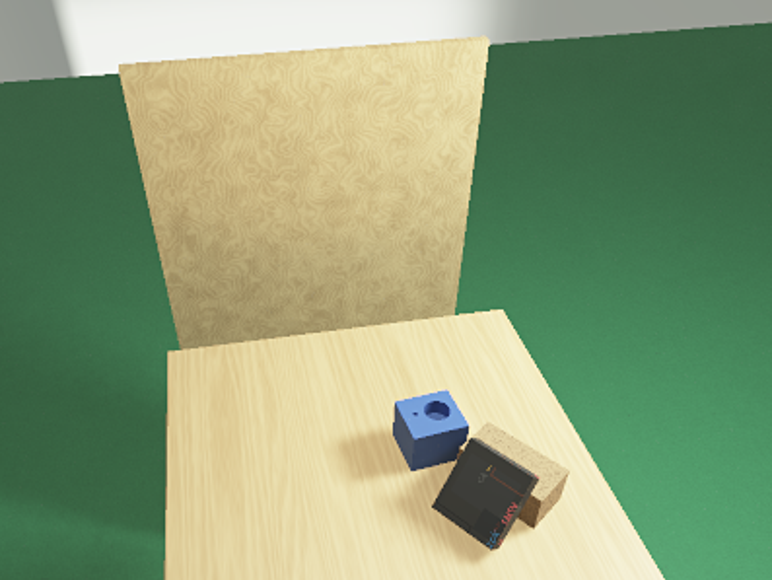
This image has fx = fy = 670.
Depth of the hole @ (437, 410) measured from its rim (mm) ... 23
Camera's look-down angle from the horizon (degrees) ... 36
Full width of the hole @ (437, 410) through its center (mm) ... 35
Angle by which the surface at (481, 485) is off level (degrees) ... 47
